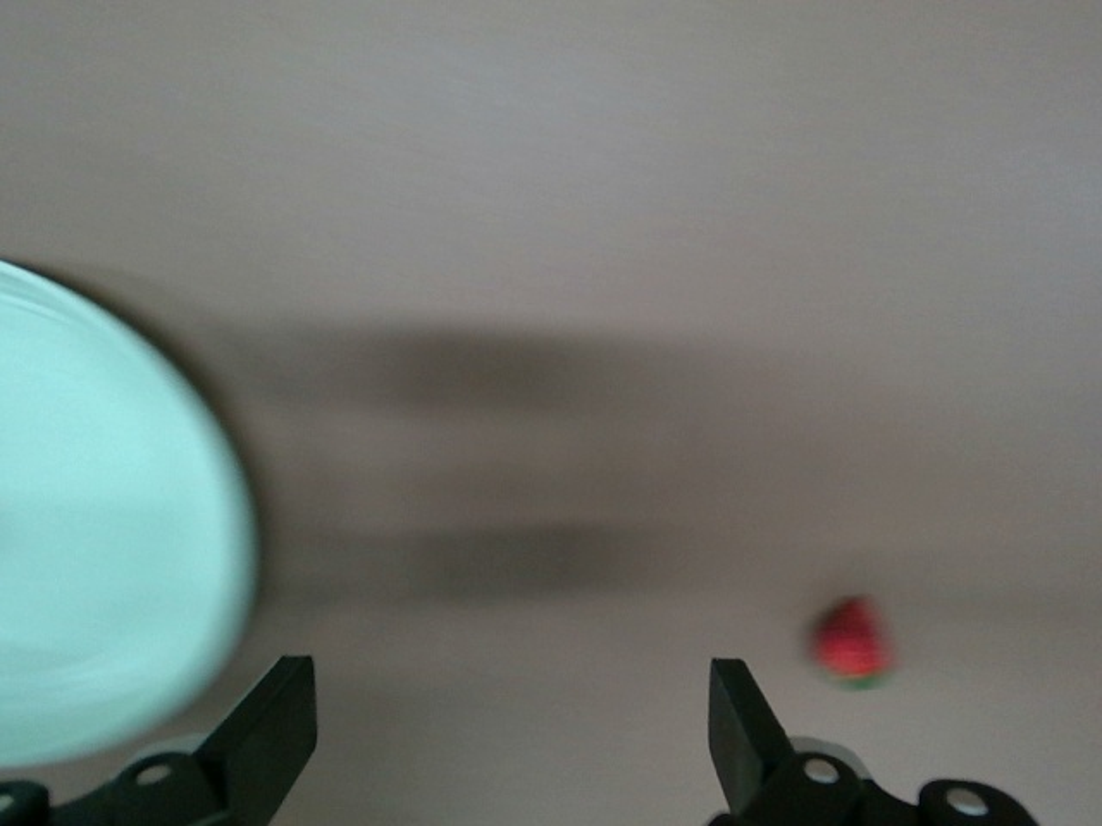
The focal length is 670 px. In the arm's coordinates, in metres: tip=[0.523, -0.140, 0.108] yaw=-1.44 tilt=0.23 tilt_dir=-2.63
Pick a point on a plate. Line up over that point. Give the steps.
Plate: at (104, 568)
Where the gripper would land: (505, 488)
Offset right in the picture: about -0.162 m
Offset up in the picture: about -0.024 m
Picture right, in the arm's axes = (cos(yaw), sin(yaw)) = (cos(-1.44), sin(-1.44)) = (0.130, -0.991)
Picture up, in the arm's axes = (-sin(yaw), cos(yaw)) = (0.991, 0.130)
Move = offset right * picture right + offset up * picture up = -0.162 * (0.130, -0.991) + (-0.024) * (0.991, 0.130) = (-0.045, 0.157) m
New position = tip + move = (0.523, -0.140) + (-0.045, 0.157) = (0.478, 0.017) m
Length of the move = sqrt((-0.045)^2 + 0.157^2) = 0.163 m
Already lined up (within 0.02 m)? 0.163 >= 0.02, so no
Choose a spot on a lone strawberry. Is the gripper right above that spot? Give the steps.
Lone strawberry: at (851, 641)
Where the gripper would land: (505, 488)
Offset right in the picture: about 0.152 m
Offset up in the picture: about -0.079 m
Picture right, in the arm's axes = (cos(yaw), sin(yaw)) = (cos(-1.44), sin(-1.44)) = (0.130, -0.991)
Picture up, in the arm's axes = (-sin(yaw), cos(yaw)) = (0.991, 0.130)
Move = offset right * picture right + offset up * picture up = 0.152 * (0.130, -0.991) + (-0.079) * (0.991, 0.130) = (-0.059, -0.161) m
New position = tip + move = (0.523, -0.140) + (-0.059, -0.161) = (0.464, -0.301) m
Length of the move = sqrt((-0.059)^2 + (-0.161)^2) = 0.171 m
Lined up (within 0.02 m)? 0.171 >= 0.02, so no
